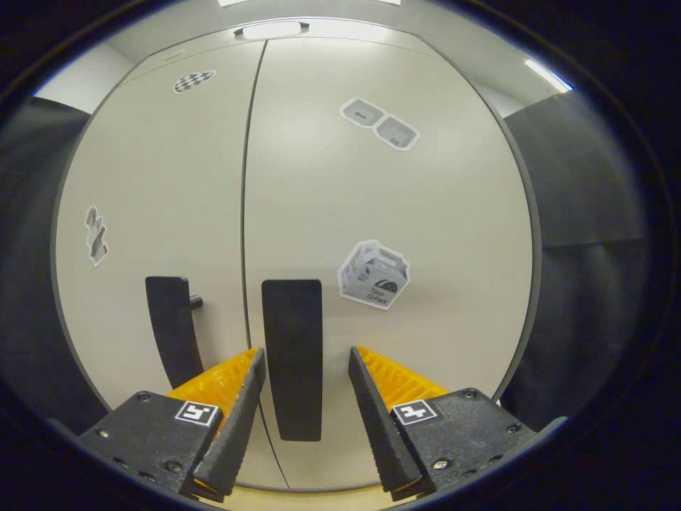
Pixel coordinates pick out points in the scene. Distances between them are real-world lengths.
From pixel 272,188 to pixel 298,295 it is 80 mm.
The distance separating pixel 277,107 and pixel 398,376 is roughly 219 mm.
Of pixel 464,292 and pixel 298,295, the camera is farther from pixel 464,292.
